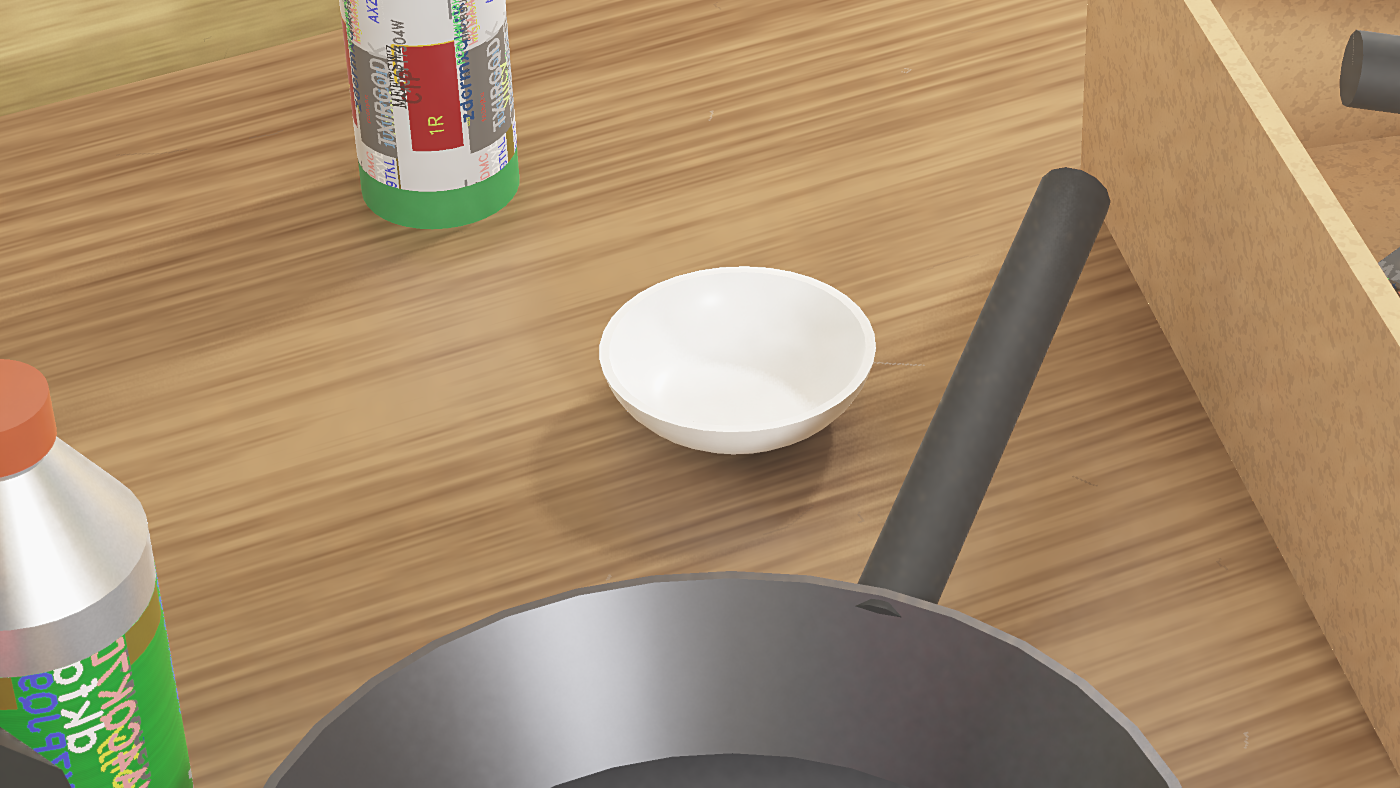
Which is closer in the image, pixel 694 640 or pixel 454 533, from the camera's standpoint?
pixel 694 640

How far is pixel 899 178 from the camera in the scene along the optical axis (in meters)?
1.124

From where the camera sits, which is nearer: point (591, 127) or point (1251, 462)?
point (1251, 462)

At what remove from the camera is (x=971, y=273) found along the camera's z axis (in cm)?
108.0

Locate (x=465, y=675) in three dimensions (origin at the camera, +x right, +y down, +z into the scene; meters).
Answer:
(-0.061, 0.074, 0.882)

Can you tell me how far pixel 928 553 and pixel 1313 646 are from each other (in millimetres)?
117

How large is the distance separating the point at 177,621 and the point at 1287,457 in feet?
1.041

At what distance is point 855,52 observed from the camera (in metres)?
1.188

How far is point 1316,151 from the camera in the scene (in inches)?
44.21

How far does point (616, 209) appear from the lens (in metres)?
1.116

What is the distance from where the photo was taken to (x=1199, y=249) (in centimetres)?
100.0

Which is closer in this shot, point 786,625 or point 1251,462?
point 786,625

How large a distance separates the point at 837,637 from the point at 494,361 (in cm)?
20.2

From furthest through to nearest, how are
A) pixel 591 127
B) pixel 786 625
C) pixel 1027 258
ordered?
pixel 591 127, pixel 1027 258, pixel 786 625

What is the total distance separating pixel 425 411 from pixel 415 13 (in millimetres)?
128

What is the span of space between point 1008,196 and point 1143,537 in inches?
7.03

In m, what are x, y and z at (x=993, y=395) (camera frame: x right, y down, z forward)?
(0.081, 0.000, 0.935)

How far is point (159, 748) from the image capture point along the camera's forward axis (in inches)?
33.44

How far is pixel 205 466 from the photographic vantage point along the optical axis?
101.4 cm

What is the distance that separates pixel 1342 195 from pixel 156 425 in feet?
1.280

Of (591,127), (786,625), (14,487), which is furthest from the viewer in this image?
(591,127)

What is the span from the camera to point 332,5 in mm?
1290

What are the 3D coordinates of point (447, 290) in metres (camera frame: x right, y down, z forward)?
(-0.081, -0.033, 1.082)
